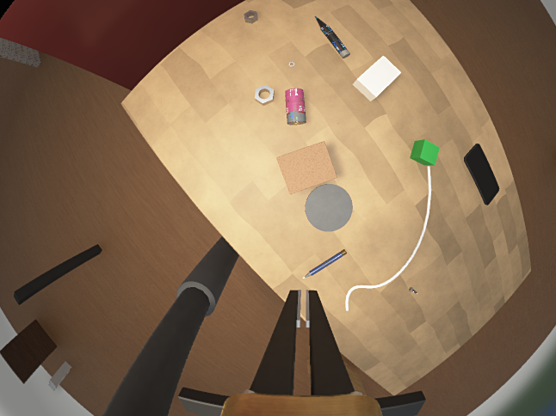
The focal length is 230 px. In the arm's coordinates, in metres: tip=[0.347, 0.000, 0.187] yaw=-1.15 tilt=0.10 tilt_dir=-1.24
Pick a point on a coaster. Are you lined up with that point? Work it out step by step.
Coaster: at (329, 207)
Going straight down, the gripper lands at: (290, 216)
Gap right in the picture: about 0.073 m
Gap up in the picture: about 0.018 m
Picture right, in the arm's axes = (cos(yaw), sin(yaw)) = (cos(-1.15), sin(-1.15)) = (0.408, -0.913)
Picture up, in the arm's axes = (-sin(yaw), cos(yaw)) = (0.913, 0.408)
Move = gap right * picture right + gap up * picture up = 0.073 * (0.408, -0.913) + 0.018 * (0.913, 0.408) = (0.046, -0.059) m
Target = tip + move = (0.347, 0.000) + (0.046, -0.059) = (0.393, -0.059) m
Distance to move = sqrt(0.046^2 + (-0.059)^2) = 0.075 m
Lined up (within 0.02 m)? 0.075 >= 0.02, so no
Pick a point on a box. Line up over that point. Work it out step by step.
Box: at (306, 168)
Going straight down, the gripper lands at: (290, 216)
Gap right in the picture: about 0.023 m
Gap up in the picture: about 0.089 m
Picture right, in the arm's axes = (cos(yaw), sin(yaw)) = (cos(-1.15), sin(-1.15)) = (0.408, -0.913)
Picture up, in the arm's axes = (-sin(yaw), cos(yaw)) = (0.913, 0.408)
Move = gap right * picture right + gap up * picture up = 0.023 * (0.408, -0.913) + 0.089 * (0.913, 0.408) = (0.091, 0.015) m
Target = tip + move = (0.347, 0.000) + (0.091, 0.015) = (0.438, 0.015) m
Distance to move = sqrt(0.091^2 + 0.015^2) = 0.092 m
Lined up to begin with (within 0.02 m)? 0.092 >= 0.02, so no
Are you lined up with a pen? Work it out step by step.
Pen: at (326, 263)
Going straight down, the gripper lands at: (290, 216)
Gap right in the picture: about 0.071 m
Gap up in the picture: about -0.091 m
Picture right, in the arm's axes = (cos(yaw), sin(yaw)) = (cos(-1.15), sin(-1.15)) = (0.408, -0.913)
Picture up, in the arm's axes = (-sin(yaw), cos(yaw)) = (0.913, 0.408)
Move = gap right * picture right + gap up * picture up = 0.071 * (0.408, -0.913) + (-0.091) * (0.913, 0.408) = (-0.054, -0.102) m
Target = tip + move = (0.347, 0.000) + (-0.054, -0.102) = (0.293, -0.102) m
Distance to move = sqrt((-0.054)^2 + (-0.102)^2) = 0.115 m
Lined up (within 0.02 m)? 0.115 >= 0.02, so no
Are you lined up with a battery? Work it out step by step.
Battery: at (295, 107)
Going straight down, the gripper lands at: (290, 216)
Gap right in the picture: about 0.005 m
Gap up in the picture: about 0.196 m
Picture right, in the arm's axes = (cos(yaw), sin(yaw)) = (cos(-1.15), sin(-1.15)) = (0.408, -0.913)
Picture up, in the arm's axes = (-sin(yaw), cos(yaw)) = (0.913, 0.408)
Move = gap right * picture right + gap up * picture up = 0.005 * (0.408, -0.913) + 0.196 * (0.913, 0.408) = (0.181, 0.075) m
Target = tip + move = (0.347, 0.000) + (0.181, 0.075) = (0.528, 0.075) m
Distance to move = sqrt(0.181^2 + 0.075^2) = 0.196 m
Lined up (within 0.02 m)? 0.196 >= 0.02, so no
